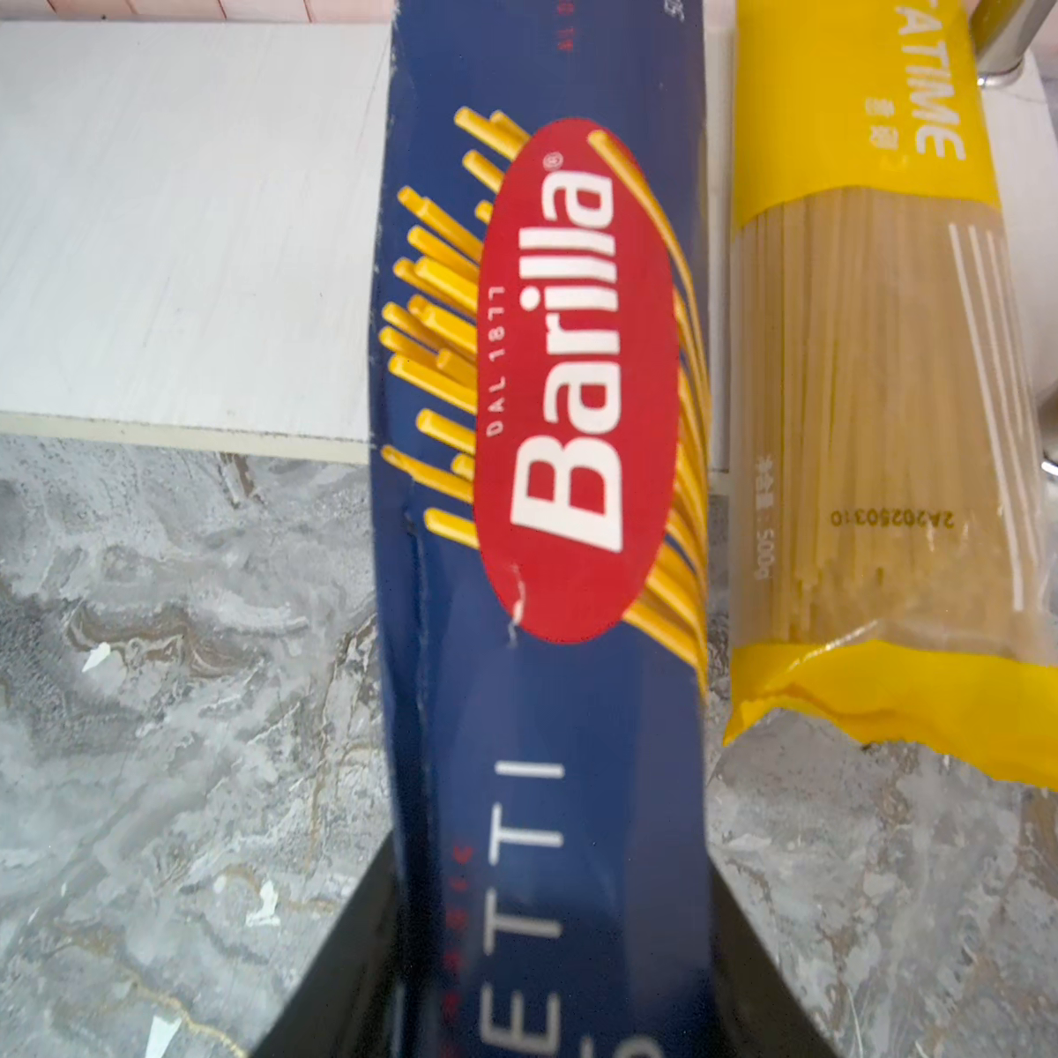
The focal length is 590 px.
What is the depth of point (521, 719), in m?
0.067
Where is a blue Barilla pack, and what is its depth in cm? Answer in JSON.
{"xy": [540, 292], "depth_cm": 8.7}
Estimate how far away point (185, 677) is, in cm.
24.0
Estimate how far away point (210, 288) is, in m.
0.224
